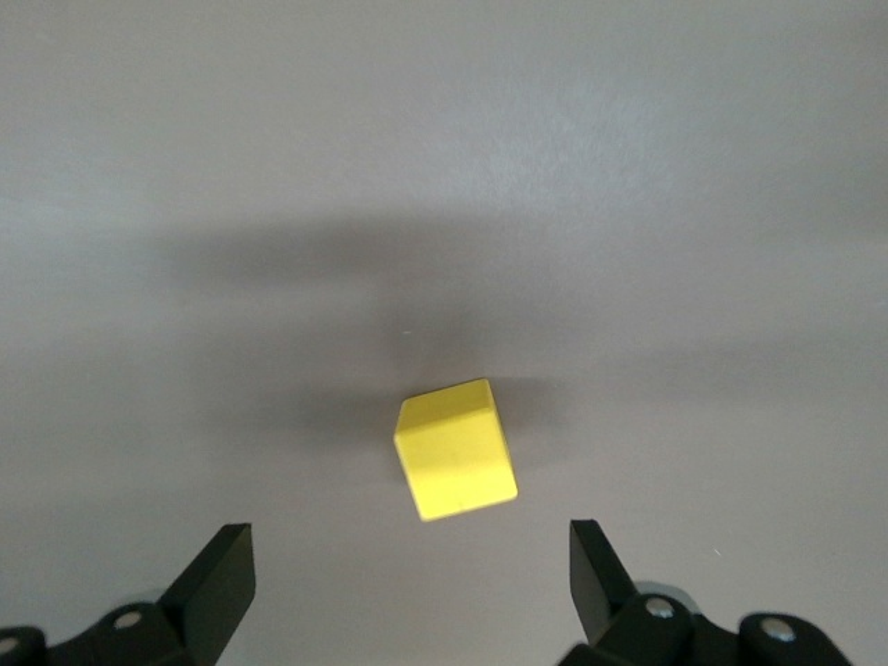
[request] Let's figure out how wide the yellow block is.
[reply] Probably around 4.8cm.
